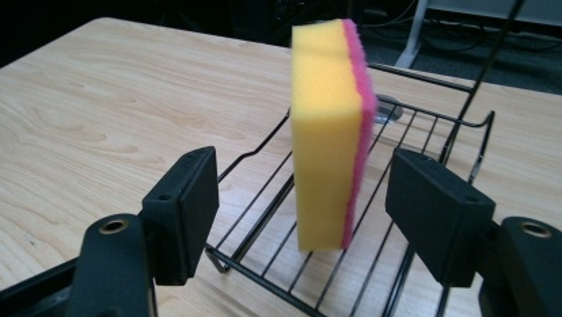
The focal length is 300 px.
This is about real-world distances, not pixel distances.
Prompt: Now find how far the point at column 508, row 72 is from the point at column 312, row 217.
Response: Approximately 1653 millimeters.

Prompt: Is the point at column 18, row 175 less than 100 millimeters out from the lens? Answer yes or no.
Response: No.

Prompt: what's the real distance the point at column 508, row 84 to the point at column 18, row 175
Response: Approximately 1663 millimeters.

